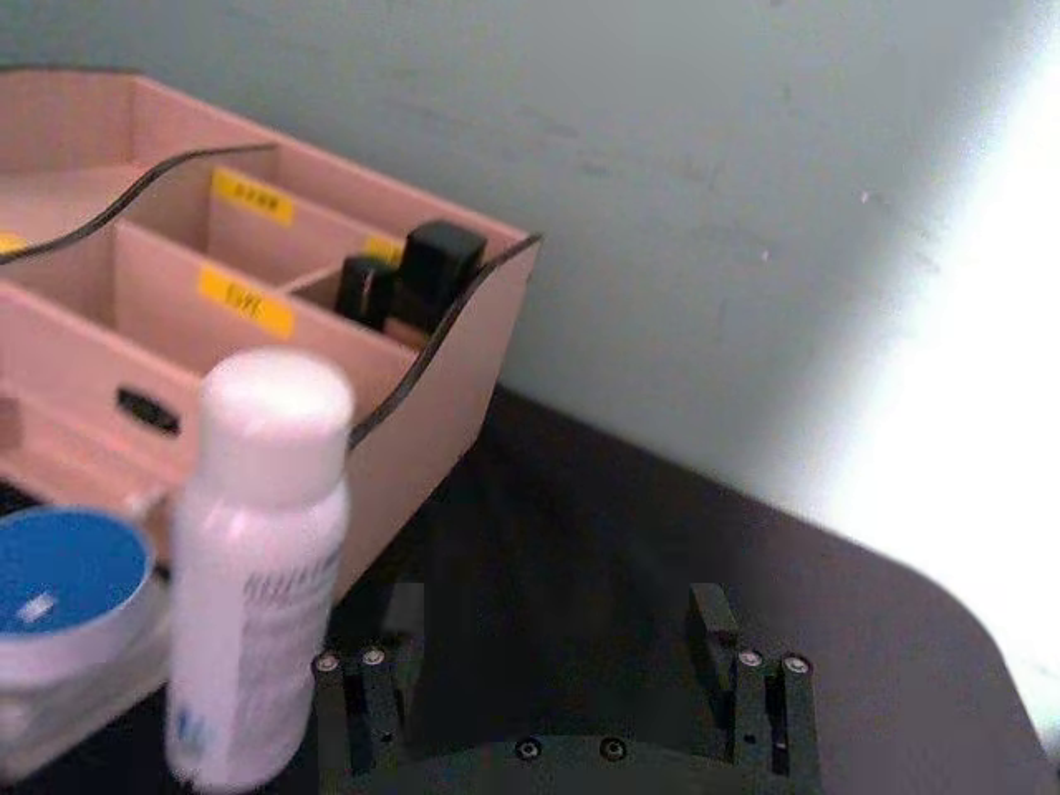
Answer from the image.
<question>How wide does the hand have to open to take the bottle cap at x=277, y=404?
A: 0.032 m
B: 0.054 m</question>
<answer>A</answer>
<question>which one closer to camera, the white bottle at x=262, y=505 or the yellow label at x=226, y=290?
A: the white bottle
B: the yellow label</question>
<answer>A</answer>
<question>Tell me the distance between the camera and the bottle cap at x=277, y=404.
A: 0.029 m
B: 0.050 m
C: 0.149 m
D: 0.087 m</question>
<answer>C</answer>
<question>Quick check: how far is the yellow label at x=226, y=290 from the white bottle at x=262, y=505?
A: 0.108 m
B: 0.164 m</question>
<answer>B</answer>
